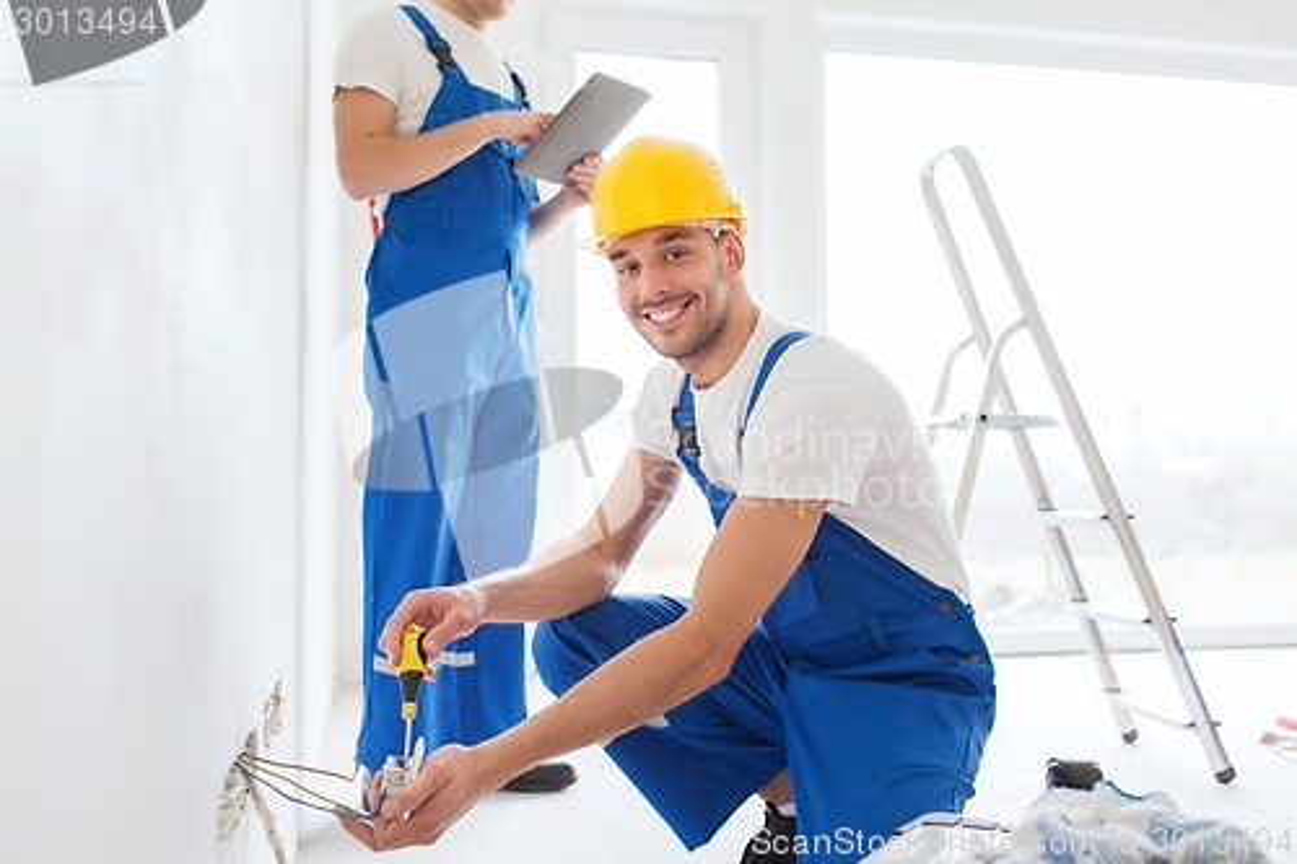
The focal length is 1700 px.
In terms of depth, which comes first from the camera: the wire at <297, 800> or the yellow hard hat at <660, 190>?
The wire.
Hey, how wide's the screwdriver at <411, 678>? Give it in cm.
3.3 cm.
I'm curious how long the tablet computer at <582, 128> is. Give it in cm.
25.1 cm.
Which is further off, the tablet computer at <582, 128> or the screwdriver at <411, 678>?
The tablet computer.
